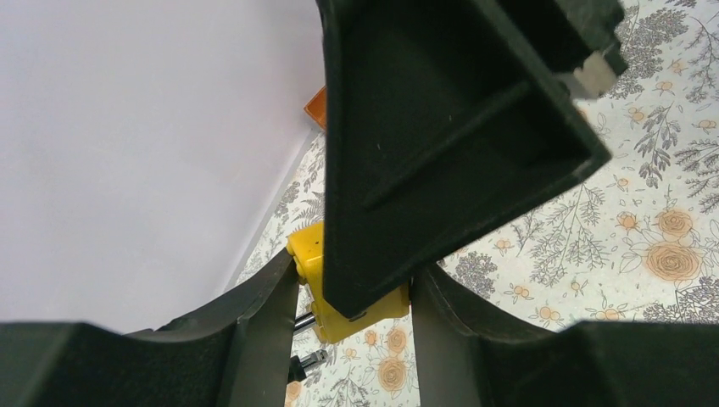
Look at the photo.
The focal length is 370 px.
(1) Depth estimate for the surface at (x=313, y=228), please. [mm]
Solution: 135 millimetres
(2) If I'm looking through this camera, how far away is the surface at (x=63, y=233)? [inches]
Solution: 19.8 inches
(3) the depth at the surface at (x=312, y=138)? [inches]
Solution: 29.6 inches
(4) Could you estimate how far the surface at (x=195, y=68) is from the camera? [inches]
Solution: 23.0 inches
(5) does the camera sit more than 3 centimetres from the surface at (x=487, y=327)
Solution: yep
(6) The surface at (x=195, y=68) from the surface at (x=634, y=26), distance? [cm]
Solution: 64.0 centimetres
